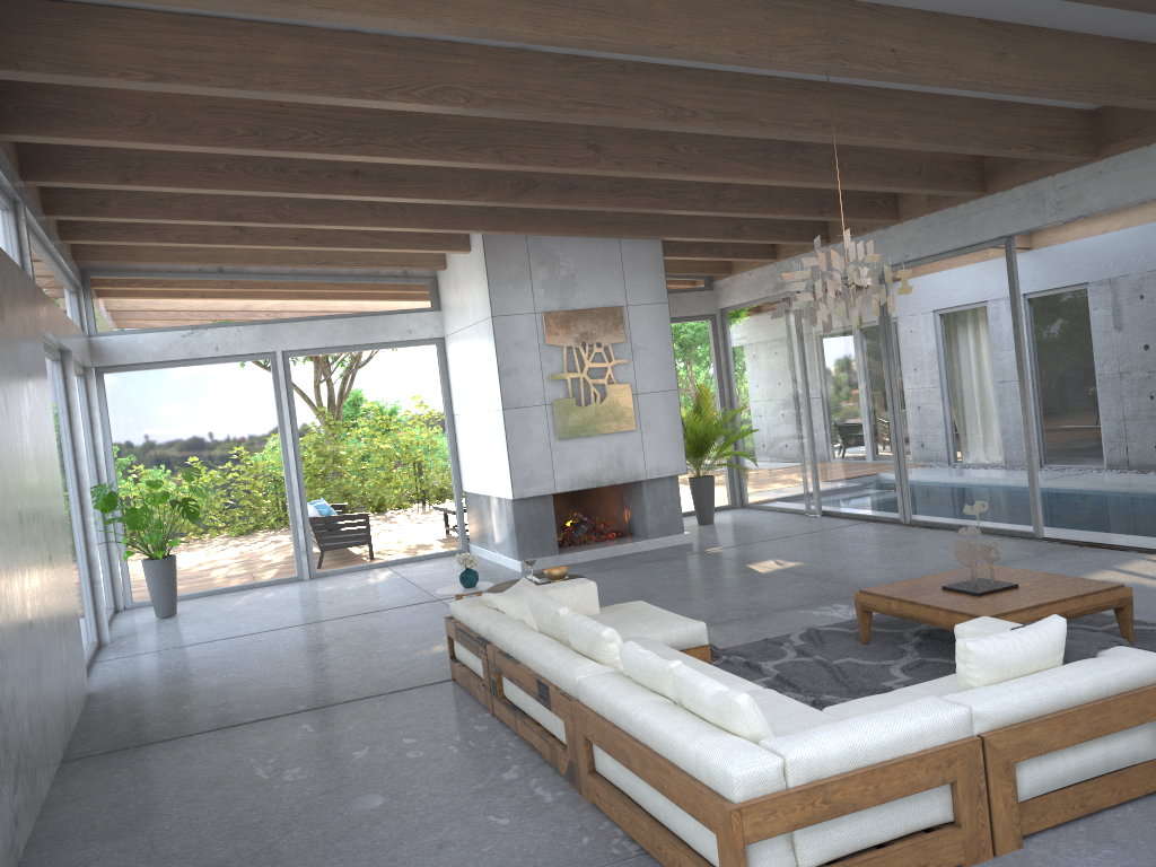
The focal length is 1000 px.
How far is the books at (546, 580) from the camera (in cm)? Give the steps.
Edges: (525, 577), (567, 578)
True size ≈ 31.2 cm
Apparent size = √((567 − 525)² + (578 − 577)²) = 42 px
Depth = focal length × true size / apparent size = 1000 × 31.2 / 42 = 742.9 cm
